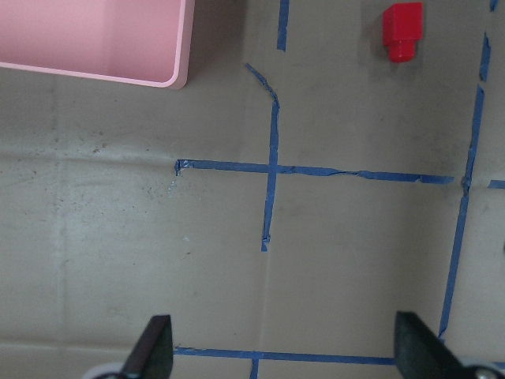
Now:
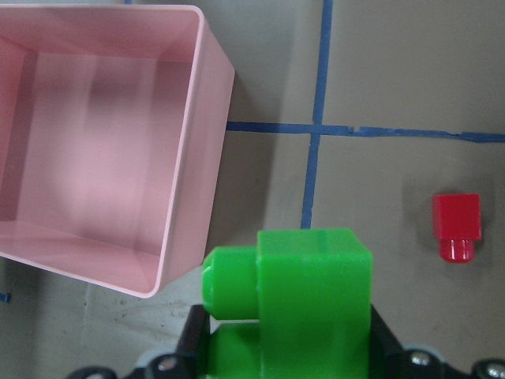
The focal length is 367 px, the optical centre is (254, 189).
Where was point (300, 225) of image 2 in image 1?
[276, 43]
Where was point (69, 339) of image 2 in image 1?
[41, 177]
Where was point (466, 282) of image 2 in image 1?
[404, 81]
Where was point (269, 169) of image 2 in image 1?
out of view
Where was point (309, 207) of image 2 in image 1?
[284, 25]
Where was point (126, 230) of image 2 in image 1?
[97, 57]
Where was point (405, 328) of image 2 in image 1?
[360, 122]
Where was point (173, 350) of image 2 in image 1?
on the gripper
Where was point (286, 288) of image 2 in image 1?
out of view
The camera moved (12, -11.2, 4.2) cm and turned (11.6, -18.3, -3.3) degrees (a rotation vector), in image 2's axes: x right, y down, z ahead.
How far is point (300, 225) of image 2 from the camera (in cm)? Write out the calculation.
Same point in image 1: (276, 43)
Lens distortion: small
With the camera's turn undone = (276, 43) rotated by (-11.6, 18.3, 3.3) degrees = (402, 122)
Shift in y = 122 - 225 = -103 px
Pixels from centre = 122 - 189 = -67 px
Depth = (focal length * move down - pixels from centre * move ahead) / shift = (367 * (-11.2) - (-67) * 4.2) / (-103) = (-4110.4 - (-281.4)) / (-103) = -3829 / (-103) = 37.2 cm
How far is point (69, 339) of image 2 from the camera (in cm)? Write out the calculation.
Same point in image 1: (41, 177)
Lens distortion: small
With the camera's turn undone = (41, 177) rotated by (-11.6, 18.3, 3.3) degrees = (175, 242)
Shift in x = 175 - 69 = 106 px
Pixels from centre = 175 - 254 = -79 px
Depth = (focal length * move right - pixels from centre * move ahead) / shift = (367 * 12 - (-79) * 4.2) / 106 = (4404 - (-331.8)) / 106 = 4735.8 / 106 = 44.7 cm
